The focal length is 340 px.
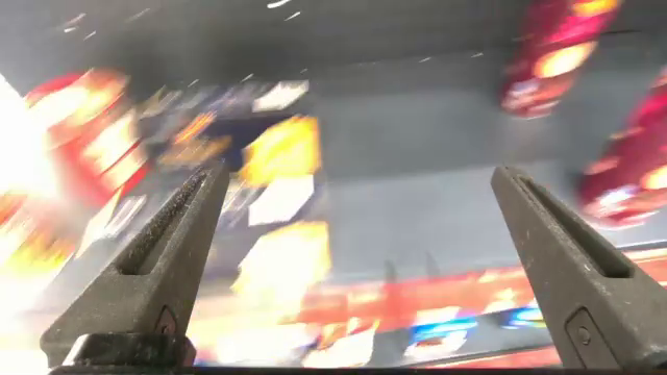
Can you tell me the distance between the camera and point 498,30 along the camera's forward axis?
1.626 ft

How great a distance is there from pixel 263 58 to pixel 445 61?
26.5cm

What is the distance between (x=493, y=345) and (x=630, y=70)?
0.47 meters

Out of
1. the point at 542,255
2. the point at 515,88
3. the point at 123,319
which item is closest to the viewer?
the point at 123,319

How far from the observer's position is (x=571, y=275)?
81 millimetres

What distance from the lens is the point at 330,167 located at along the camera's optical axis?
41.4cm

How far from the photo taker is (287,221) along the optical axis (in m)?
0.36

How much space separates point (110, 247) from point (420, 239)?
324 millimetres

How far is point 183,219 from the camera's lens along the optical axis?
9.2cm

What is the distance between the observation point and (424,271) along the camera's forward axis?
0.33 metres

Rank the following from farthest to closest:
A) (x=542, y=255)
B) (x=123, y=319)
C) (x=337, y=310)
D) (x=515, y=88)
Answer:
(x=515, y=88)
(x=337, y=310)
(x=542, y=255)
(x=123, y=319)

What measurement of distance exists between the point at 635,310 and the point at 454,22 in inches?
20.10

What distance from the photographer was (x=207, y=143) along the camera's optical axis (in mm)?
405

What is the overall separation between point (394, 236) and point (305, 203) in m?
0.10

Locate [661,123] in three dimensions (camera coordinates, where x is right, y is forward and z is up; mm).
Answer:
(275, 280, 59)

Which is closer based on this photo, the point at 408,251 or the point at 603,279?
the point at 603,279

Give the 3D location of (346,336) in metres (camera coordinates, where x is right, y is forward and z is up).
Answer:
(0.012, 0.299, -0.127)

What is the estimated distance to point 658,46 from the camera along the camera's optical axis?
502 mm

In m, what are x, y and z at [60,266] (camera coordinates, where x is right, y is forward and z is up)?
(-0.279, 0.343, -0.074)

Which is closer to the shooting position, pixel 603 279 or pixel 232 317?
pixel 603 279

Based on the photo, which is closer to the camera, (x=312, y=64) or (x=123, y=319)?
(x=123, y=319)

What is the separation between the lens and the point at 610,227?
343 millimetres
